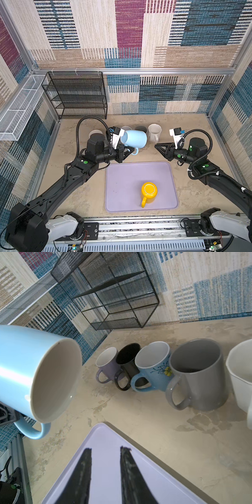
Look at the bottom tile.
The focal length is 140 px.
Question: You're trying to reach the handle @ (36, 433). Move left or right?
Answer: left

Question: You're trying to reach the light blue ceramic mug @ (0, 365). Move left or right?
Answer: left

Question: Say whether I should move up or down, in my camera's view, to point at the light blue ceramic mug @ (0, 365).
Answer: up

